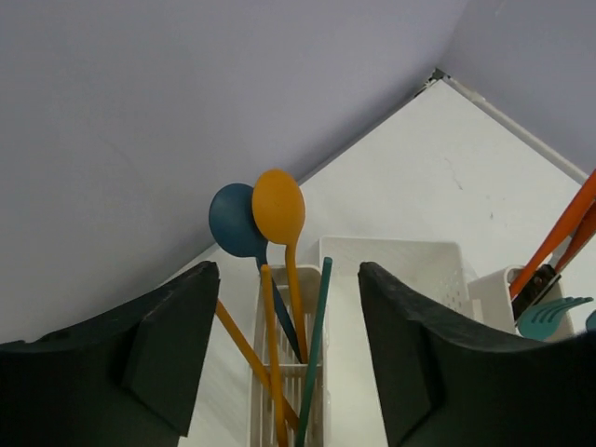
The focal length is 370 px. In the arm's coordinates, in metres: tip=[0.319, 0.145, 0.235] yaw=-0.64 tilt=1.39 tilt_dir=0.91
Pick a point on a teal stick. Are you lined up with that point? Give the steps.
Teal stick: at (318, 330)
Spot straight below the gripper: (274, 326)
Offset right in the picture ≈ 0.024 m
Offset up in the picture ≈ -0.008 m
Picture right, in the arm's axes = (cos(yaw), sin(yaw)) = (cos(-0.64), sin(-0.64)) = (0.802, -0.597)
Picture up, in the arm's axes = (-sin(yaw), cos(yaw)) = (0.597, 0.802)
Move = offset right × picture right + offset up × picture up = 0.024 × (0.802, -0.597) + (-0.008) × (0.597, 0.802) = (0.014, -0.021) m
Target = tip + move = (0.319, 0.145) + (0.014, -0.021) = (0.333, 0.124) m
Distance to move = √(0.014² + (-0.021)²) = 0.025 m
Lined up (within 0.02 m)? 0.025 ≥ 0.02, so no
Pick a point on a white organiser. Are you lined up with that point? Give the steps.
White organiser: at (262, 416)
Spot straight below the gripper: (274, 326)
Offset right in the picture ≈ -0.005 m
Offset up in the picture ≈ -0.051 m
Picture right, in the arm's axes = (cos(yaw), sin(yaw)) = (cos(-0.64), sin(-0.64)) = (0.802, -0.597)
Picture up, in the arm's axes = (-sin(yaw), cos(yaw)) = (0.597, 0.802)
Move = offset right × picture right + offset up × picture up = -0.005 × (0.802, -0.597) + (-0.051) × (0.597, 0.802) = (-0.034, -0.038) m
Target = tip + move = (0.319, 0.145) + (-0.034, -0.038) = (0.285, 0.107) m
Distance to move = √((-0.034)² + (-0.038)²) = 0.051 m
Lined up (within 0.02 m)? 0.051 ≥ 0.02, so no
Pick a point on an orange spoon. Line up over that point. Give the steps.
Orange spoon: at (277, 200)
Spot straight below the gripper: (274, 326)
Offset right in the picture ≈ -0.003 m
Offset up in the picture ≈ 0.055 m
Picture right, in the arm's axes = (cos(yaw), sin(yaw)) = (cos(-0.64), sin(-0.64)) = (0.802, -0.597)
Picture up, in the arm's axes = (-sin(yaw), cos(yaw)) = (0.597, 0.802)
Move = offset right × picture right + offset up × picture up = -0.003 × (0.802, -0.597) + 0.055 × (0.597, 0.802) = (0.030, 0.046) m
Target = tip + move = (0.319, 0.145) + (0.030, 0.046) = (0.349, 0.191) m
Distance to move = √(0.030² + 0.046²) = 0.055 m
Lined up before the move (within 0.02 m)? 0.055 ≥ 0.02, so no
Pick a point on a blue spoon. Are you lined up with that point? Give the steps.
Blue spoon: at (233, 225)
Spot straight below the gripper: (274, 326)
Offset right in the picture ≈ -0.027 m
Offset up in the picture ≈ 0.042 m
Picture right, in the arm's axes = (cos(yaw), sin(yaw)) = (cos(-0.64), sin(-0.64)) = (0.802, -0.597)
Picture up, in the arm's axes = (-sin(yaw), cos(yaw)) = (0.597, 0.802)
Move = offset right × picture right + offset up × picture up = -0.027 × (0.802, -0.597) + 0.042 × (0.597, 0.802) = (0.003, 0.050) m
Target = tip + move = (0.319, 0.145) + (0.003, 0.050) = (0.322, 0.195) m
Distance to move = √(0.003² + 0.050²) = 0.050 m
Lined up (within 0.02 m)? 0.050 ≥ 0.02, so no
